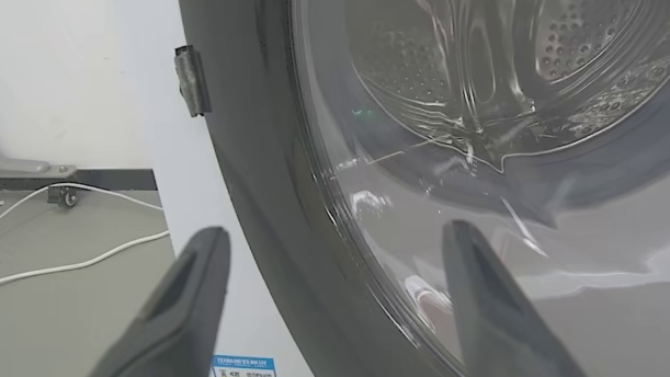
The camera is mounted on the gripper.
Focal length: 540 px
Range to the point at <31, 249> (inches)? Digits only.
40.1
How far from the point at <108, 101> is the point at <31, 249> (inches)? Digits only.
12.5
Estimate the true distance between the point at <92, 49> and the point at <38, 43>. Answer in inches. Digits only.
4.1
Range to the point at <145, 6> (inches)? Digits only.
14.8
